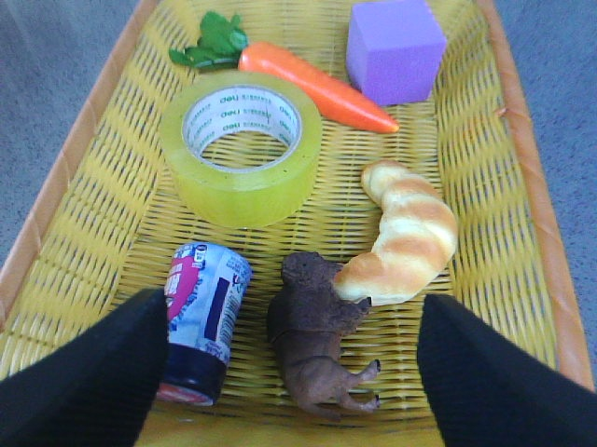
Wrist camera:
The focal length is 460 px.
**Question:** Swiping on a touchscreen showing this image from the croissant near x=413, y=247 straight over to the toy carrot near x=222, y=46, would the swipe go left or right? Answer in JSON.
**Answer:** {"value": "left"}

**Question:** If this photo were printed on thin paper and viewed from the back against a light, which side would the yellow wicker tray near x=106, y=223 be on, left or right? Answer in JSON.
**Answer:** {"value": "right"}

**Question:** If the picture were gradually cropped from its right side, which of the croissant near x=413, y=247 or the toy carrot near x=222, y=46 would survive longer? Answer in JSON.
**Answer:** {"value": "the toy carrot"}

**Question:** Treated as a south-up map, would the tape near x=230, y=101 lie to the north of the croissant near x=413, y=247? Answer in JSON.
**Answer:** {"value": "no"}

